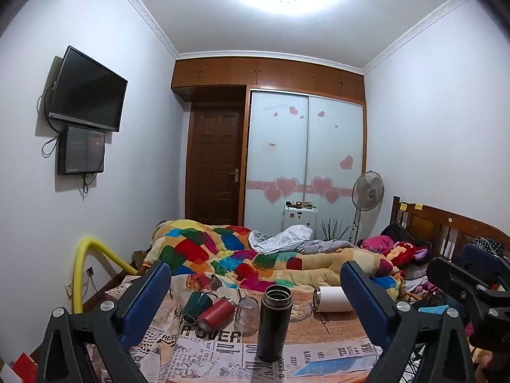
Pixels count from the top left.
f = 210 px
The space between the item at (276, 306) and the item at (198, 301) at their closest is 19 cm.
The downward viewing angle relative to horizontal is 8 deg.
